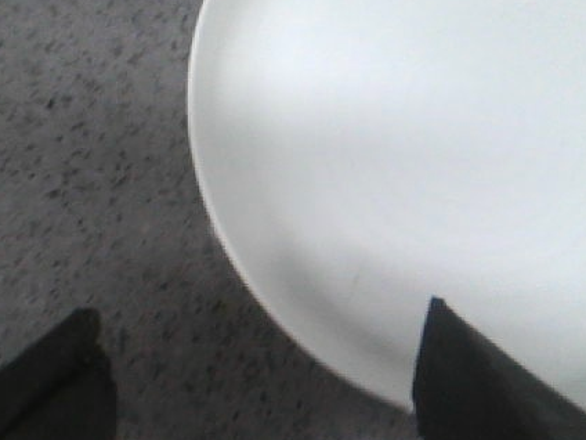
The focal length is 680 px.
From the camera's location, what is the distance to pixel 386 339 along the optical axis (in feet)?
0.680

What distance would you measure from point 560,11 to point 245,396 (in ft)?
0.538

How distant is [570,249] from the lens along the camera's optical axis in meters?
0.218

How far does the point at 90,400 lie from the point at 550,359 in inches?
6.16

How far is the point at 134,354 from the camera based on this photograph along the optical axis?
0.658 ft

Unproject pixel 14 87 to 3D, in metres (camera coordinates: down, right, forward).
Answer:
(-0.042, -0.088, 0.212)

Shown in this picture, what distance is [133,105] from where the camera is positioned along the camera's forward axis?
21.5cm

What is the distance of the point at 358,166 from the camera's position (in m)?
0.217

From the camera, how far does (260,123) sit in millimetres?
213

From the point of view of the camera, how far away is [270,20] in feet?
0.714

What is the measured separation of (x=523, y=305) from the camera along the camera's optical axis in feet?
0.699

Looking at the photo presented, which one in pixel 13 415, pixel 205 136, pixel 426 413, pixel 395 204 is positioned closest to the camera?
pixel 13 415

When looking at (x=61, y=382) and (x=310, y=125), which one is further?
(x=310, y=125)

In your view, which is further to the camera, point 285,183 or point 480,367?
point 285,183

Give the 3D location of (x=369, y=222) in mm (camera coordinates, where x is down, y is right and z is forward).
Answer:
(1, 24, 214)

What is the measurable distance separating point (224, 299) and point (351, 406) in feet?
0.162

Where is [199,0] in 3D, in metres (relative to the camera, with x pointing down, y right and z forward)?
(-0.073, -0.031, 0.225)

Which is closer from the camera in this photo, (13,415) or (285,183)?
(13,415)

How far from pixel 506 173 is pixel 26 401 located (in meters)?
0.175

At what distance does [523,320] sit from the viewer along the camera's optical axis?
8.35 inches

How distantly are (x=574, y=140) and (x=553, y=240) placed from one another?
34mm

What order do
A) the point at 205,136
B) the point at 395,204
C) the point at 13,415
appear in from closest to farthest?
1. the point at 13,415
2. the point at 205,136
3. the point at 395,204

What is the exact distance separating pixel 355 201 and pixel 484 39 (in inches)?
2.82
